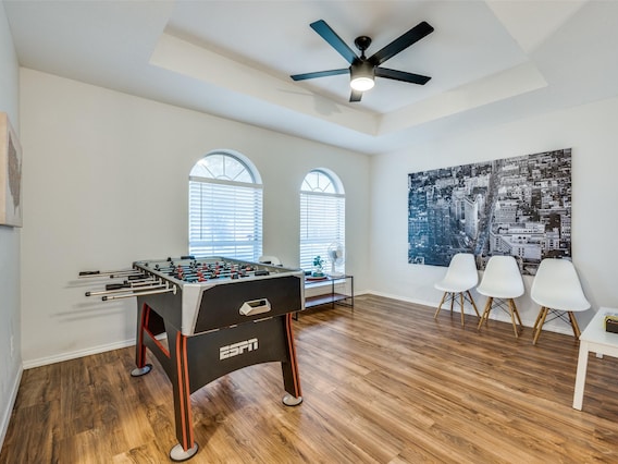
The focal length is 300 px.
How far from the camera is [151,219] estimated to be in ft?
10.9

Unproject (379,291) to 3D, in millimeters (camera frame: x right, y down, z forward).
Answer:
(1266, 1062, 5411)

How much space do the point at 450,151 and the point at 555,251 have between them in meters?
1.87

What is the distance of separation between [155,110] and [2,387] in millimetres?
2677

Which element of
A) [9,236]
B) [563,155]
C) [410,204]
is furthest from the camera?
[410,204]

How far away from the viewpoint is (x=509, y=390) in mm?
2203

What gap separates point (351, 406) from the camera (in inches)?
80.2

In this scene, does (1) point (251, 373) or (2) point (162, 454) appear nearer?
(2) point (162, 454)

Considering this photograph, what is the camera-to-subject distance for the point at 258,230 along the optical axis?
4224 mm

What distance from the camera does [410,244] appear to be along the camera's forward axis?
16.0 ft

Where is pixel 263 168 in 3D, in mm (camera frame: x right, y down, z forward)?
(-615, -878, 4201)

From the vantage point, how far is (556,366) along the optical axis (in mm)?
2563

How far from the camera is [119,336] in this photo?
3.12 meters

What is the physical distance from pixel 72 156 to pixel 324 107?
8.84ft

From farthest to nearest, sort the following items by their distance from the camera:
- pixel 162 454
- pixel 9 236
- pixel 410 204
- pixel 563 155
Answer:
pixel 410 204
pixel 563 155
pixel 9 236
pixel 162 454

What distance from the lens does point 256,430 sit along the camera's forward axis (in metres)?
1.83

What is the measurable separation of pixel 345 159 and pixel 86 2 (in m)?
3.84

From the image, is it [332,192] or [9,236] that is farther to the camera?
[332,192]

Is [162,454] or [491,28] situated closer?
[162,454]

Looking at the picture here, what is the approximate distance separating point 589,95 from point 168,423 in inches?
185

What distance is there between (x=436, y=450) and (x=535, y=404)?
0.94 m

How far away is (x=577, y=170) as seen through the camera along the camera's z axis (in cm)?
329

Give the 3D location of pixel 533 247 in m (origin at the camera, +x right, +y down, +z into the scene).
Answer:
(2.72, 0.19, 3.57)
